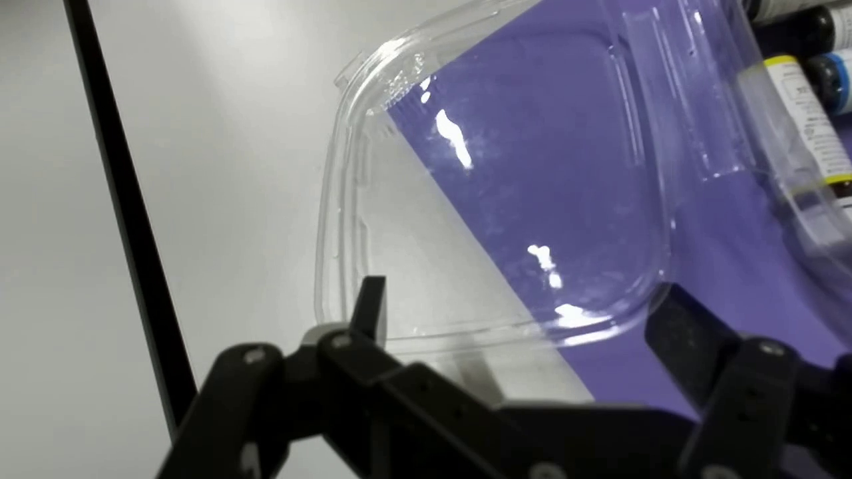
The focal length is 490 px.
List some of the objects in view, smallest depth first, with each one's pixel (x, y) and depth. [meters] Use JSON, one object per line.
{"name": "small dark bottle", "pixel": [819, 233], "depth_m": 0.179}
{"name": "clear plastic container", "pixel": [514, 171], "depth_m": 0.226}
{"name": "purple mat", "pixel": [524, 132], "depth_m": 0.232}

